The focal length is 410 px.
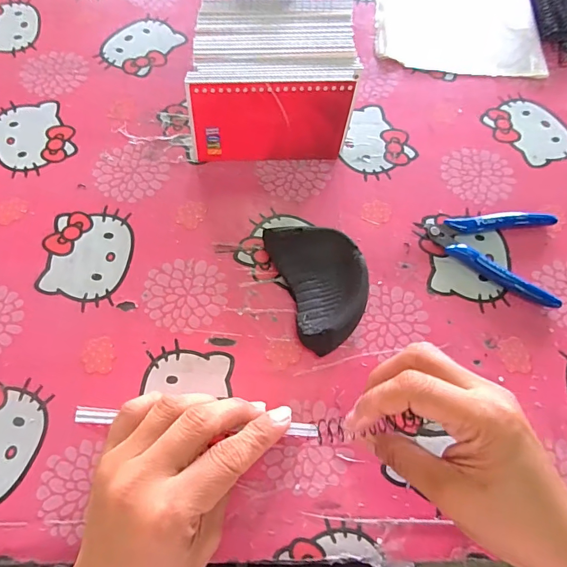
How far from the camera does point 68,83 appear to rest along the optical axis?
1.300 feet

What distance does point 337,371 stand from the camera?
0.317 meters

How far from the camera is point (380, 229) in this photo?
0.370 m

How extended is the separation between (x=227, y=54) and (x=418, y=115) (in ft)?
0.670

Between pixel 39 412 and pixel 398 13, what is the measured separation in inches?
21.16

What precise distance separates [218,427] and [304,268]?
15.7cm

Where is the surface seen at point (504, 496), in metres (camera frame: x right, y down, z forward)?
(0.096, 0.094, 0.195)

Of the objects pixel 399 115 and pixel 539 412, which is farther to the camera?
pixel 399 115

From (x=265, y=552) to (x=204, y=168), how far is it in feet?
1.004

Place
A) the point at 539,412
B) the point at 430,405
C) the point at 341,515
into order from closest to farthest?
the point at 430,405, the point at 341,515, the point at 539,412

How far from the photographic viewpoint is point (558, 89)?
45.1cm

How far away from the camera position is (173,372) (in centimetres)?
30.8

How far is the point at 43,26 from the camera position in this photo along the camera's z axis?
1.385 feet

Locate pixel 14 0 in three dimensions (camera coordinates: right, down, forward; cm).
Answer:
(-30.4, -32.0, 43.2)

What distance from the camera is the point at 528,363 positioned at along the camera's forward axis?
33.8cm

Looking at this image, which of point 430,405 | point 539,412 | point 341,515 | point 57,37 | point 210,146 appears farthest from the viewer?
point 57,37

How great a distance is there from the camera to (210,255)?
0.345 meters

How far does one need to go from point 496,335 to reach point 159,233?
0.939ft

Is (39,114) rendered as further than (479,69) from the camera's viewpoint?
No

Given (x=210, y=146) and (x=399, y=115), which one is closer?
(x=210, y=146)

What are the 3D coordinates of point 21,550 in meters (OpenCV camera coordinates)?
(-0.169, 0.171, 0.257)

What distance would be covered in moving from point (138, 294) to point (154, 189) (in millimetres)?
101

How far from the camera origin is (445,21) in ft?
1.561
